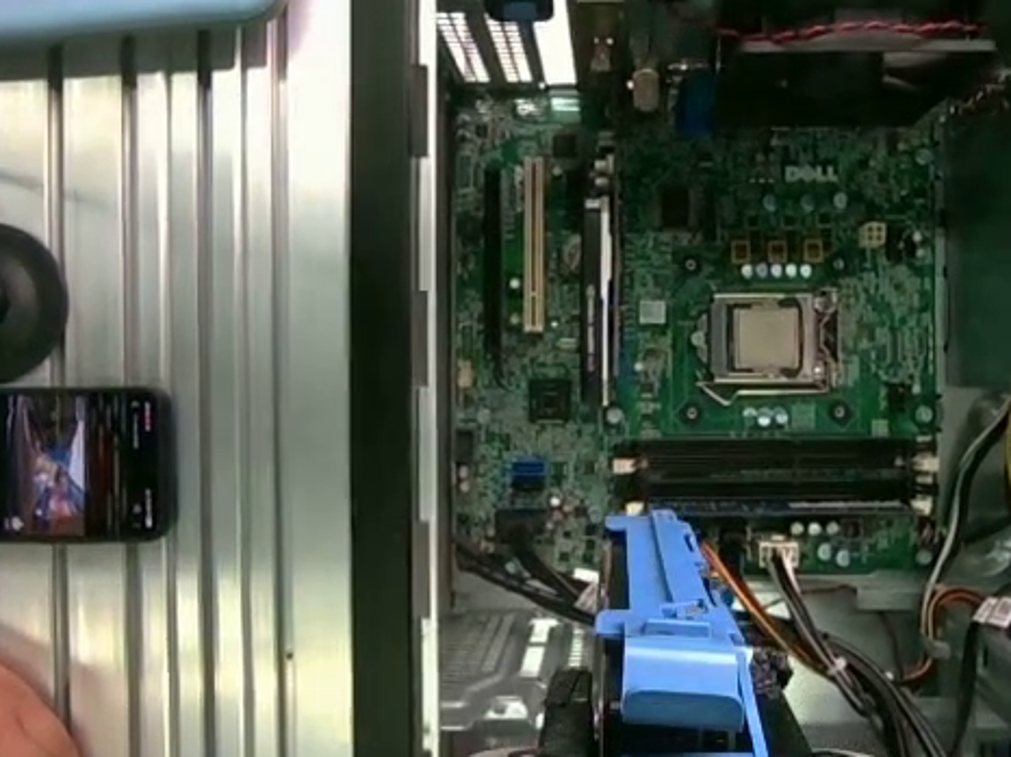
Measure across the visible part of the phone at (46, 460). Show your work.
Actual size ~ 7.8 cm
Endpoints: (46, 389), (46, 541)
Size in the image = 541 - 389 = 152 px
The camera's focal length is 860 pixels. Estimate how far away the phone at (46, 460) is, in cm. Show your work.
Distance from the camera = focal length * actual size / size in the image = 860 * 7.8 / 152 = 44.1 cm
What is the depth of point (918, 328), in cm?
43.5
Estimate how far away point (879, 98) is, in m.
0.347
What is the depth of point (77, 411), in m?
0.437
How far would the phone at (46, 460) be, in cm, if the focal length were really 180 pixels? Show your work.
Distance from the camera = focal length * actual size / size in the image = 180 * 7.8 / 152 = 9.2 cm
